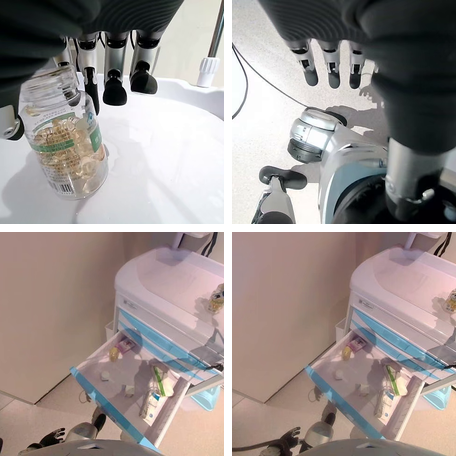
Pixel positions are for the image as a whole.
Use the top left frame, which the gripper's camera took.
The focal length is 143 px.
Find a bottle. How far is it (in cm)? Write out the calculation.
Location: (69, 149)
Edges: (29, 145), (96, 113)
Size in the image = √((96 - 29)² + (145 - 113)²) = 74 px
Real size ≈ 4.4 cm
Depth = focal length × real size / size in the image = 143 × 4.4 / 74 = 8.5 cm
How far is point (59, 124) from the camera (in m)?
0.082
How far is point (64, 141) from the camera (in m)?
0.084
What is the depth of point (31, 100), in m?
0.078
